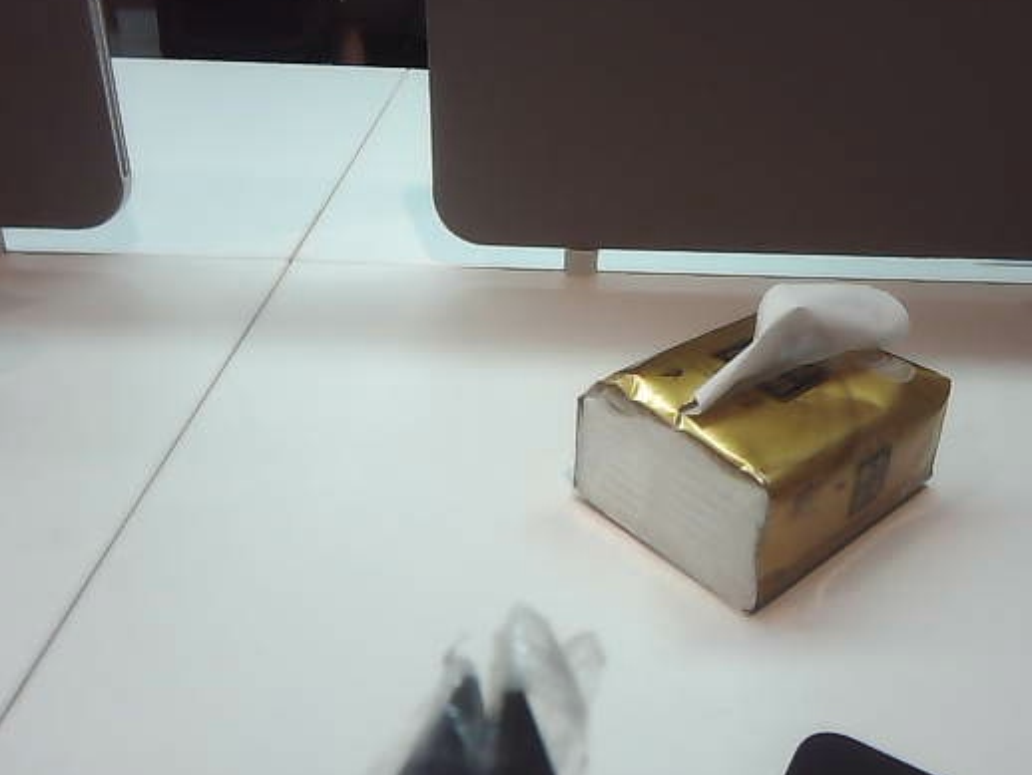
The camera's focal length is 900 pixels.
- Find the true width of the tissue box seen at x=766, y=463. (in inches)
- 5.3 in
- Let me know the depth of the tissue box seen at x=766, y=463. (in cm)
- 32.7 cm
